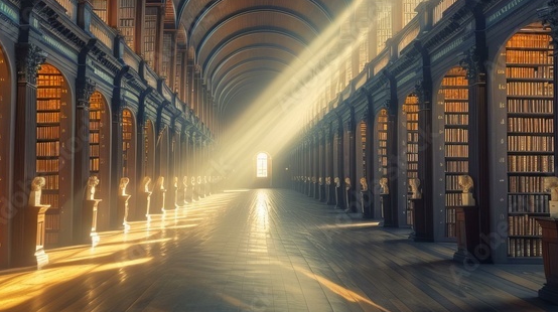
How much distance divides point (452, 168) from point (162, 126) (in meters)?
10.3

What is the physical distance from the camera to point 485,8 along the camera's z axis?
7730 millimetres

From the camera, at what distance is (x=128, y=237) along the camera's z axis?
34.6ft

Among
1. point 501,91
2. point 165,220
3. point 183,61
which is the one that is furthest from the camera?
point 183,61

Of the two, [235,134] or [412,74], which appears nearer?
[412,74]

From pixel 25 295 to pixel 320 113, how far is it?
2014cm

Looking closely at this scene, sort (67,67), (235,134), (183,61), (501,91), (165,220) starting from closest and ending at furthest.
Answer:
(501,91) < (67,67) < (165,220) < (183,61) < (235,134)

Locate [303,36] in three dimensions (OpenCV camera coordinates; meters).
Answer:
(1.34, -6.59, 28.41)

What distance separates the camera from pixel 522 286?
6.12 metres

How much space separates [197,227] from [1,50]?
6.41m

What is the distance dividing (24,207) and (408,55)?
767 centimetres

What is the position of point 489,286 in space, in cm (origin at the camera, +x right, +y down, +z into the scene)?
(245, 153, 605)

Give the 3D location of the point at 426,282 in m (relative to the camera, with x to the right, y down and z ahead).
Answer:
(1.76, 1.51, 6.17)

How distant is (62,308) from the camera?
4.87 meters

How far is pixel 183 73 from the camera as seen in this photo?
23.2 metres

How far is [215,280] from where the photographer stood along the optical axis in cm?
617

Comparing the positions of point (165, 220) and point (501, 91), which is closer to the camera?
point (501, 91)

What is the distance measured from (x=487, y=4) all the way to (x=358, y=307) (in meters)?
5.10

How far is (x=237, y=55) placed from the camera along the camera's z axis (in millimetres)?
34836

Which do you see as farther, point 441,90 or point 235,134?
point 235,134

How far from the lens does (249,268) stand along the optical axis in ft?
23.0

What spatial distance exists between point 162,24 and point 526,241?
1335cm

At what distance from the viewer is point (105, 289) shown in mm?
5670
